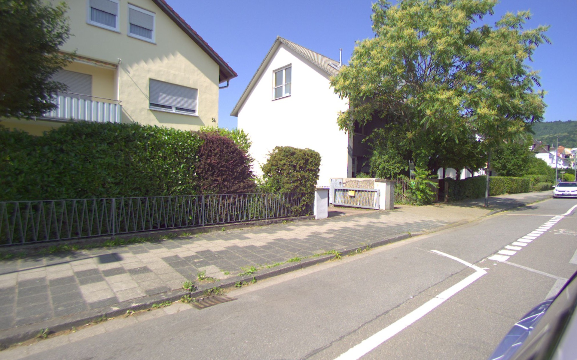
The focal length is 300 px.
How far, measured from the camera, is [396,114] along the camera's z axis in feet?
65.3

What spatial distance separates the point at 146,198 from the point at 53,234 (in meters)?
1.73

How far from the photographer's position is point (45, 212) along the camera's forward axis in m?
5.52

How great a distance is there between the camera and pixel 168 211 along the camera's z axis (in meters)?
6.92

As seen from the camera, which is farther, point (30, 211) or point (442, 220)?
point (442, 220)

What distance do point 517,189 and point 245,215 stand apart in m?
29.5

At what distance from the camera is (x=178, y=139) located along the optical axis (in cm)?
716

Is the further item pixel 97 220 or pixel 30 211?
pixel 97 220

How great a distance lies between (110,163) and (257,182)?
379 cm

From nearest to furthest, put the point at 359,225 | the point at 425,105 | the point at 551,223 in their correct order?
the point at 359,225, the point at 551,223, the point at 425,105

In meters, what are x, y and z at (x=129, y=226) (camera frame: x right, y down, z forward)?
(-3.31, 1.03, 6.34)

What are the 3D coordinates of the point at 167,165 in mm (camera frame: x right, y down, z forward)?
(-2713, -242, 6891)

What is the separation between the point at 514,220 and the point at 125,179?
12531 mm

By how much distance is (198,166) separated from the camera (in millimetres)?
7503

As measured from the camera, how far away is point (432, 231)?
8646 mm

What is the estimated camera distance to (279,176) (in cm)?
904

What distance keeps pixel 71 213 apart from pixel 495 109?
13892 millimetres

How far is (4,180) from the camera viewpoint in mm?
5242

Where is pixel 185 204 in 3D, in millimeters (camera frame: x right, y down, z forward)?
(-2391, 648, 7207)

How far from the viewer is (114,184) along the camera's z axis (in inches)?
247

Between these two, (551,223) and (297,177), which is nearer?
(297,177)

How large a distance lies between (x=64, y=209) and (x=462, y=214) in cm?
1362

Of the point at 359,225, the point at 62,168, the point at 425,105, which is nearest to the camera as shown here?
the point at 62,168
